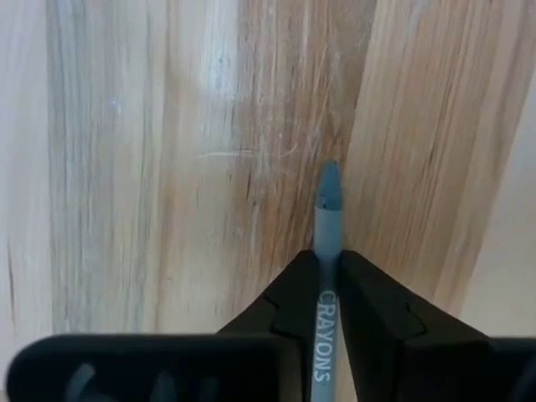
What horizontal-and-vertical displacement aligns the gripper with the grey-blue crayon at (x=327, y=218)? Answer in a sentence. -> It needs 0.2 cm to the left and 1.7 cm up.
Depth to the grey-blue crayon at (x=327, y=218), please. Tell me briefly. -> 10.1 cm.
